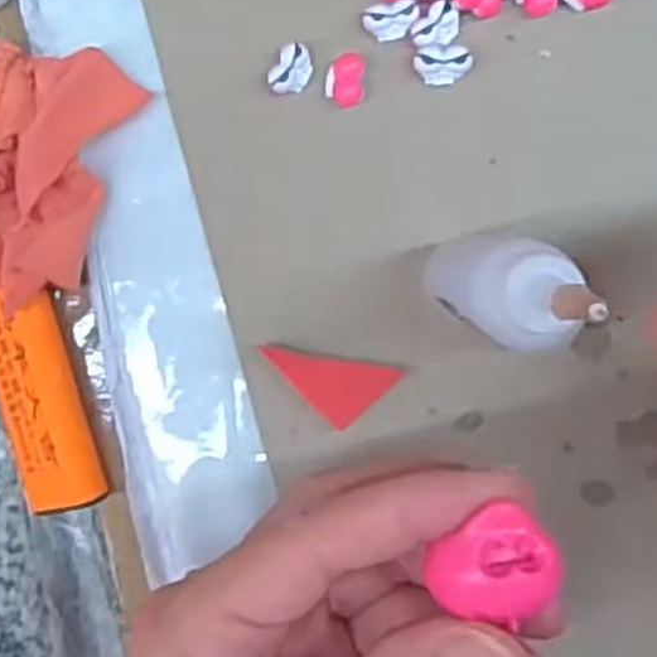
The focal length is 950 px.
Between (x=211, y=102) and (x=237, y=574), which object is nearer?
(x=237, y=574)

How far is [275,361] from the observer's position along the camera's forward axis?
258 millimetres

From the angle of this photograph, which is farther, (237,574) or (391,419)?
(391,419)

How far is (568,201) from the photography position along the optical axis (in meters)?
0.268

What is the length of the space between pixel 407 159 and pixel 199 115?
5.8 cm

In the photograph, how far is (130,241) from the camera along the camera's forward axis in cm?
26.0

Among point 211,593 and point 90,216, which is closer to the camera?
point 211,593

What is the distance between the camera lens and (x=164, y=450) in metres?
0.261

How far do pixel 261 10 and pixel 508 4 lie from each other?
6.7cm

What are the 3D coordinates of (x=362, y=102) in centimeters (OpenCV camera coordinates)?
(0.9, -6.2, 25.7)

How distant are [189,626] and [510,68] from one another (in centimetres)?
16.3

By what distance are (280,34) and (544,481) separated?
5.40 inches

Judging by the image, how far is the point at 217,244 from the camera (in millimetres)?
261

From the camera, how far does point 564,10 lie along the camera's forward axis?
257 millimetres

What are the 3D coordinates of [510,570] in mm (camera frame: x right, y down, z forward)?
(33, 45, 198)

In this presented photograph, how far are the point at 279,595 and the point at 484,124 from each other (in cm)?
13.4

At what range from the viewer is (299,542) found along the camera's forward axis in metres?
0.203

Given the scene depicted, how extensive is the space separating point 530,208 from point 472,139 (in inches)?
0.97

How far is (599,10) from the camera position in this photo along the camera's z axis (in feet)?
0.849

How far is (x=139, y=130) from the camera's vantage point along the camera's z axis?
25.9 centimetres

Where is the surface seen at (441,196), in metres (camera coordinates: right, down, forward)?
(0.030, -0.037, 0.263)
